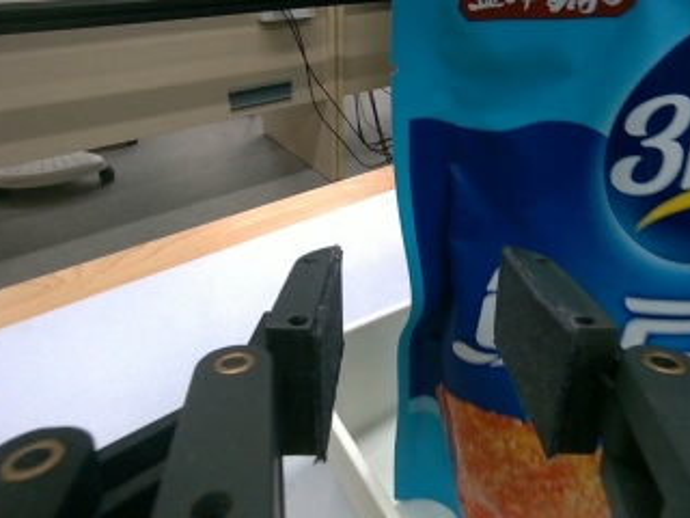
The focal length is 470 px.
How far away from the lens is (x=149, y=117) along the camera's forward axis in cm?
133.2

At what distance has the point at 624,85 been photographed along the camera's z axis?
0.394 ft

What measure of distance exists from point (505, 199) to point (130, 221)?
1618 mm

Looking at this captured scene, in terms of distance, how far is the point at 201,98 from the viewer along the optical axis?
1.376 m

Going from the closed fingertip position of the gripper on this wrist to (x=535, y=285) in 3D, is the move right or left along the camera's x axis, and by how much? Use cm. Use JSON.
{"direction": "right", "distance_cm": 1.8}

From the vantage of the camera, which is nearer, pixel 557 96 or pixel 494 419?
pixel 557 96

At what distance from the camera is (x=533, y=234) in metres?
0.141

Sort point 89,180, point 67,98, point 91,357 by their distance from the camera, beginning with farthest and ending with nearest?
point 89,180 → point 67,98 → point 91,357

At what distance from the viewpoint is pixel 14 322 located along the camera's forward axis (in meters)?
0.373

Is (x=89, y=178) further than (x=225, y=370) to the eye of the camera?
Yes

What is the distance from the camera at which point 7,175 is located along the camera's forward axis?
62.52 inches

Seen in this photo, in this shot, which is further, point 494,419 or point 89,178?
point 89,178

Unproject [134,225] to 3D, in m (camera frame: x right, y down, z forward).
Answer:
(-0.675, -0.108, 1.549)

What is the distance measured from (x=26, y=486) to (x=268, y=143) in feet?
6.866

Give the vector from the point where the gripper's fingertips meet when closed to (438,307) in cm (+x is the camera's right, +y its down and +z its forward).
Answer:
(1.7, 1.0, 5.0)

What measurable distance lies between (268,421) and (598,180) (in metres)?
0.119

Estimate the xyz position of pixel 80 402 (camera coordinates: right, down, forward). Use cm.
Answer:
(-16.3, 8.9, 29.8)

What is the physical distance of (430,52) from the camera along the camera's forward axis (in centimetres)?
13.2

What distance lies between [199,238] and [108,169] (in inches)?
59.89

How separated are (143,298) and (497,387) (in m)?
0.298

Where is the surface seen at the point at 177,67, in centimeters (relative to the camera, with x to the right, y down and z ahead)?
(-45.1, -51.8, 129.5)

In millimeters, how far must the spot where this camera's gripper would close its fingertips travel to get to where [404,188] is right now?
47

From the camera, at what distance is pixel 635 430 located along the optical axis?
0.060 metres

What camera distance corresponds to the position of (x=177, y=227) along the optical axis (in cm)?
153.4

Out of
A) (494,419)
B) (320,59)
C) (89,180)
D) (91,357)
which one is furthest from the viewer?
(89,180)

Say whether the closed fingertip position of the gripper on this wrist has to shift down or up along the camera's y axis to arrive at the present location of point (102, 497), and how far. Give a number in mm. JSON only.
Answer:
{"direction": "down", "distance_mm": 23}

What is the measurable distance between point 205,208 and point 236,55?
523mm
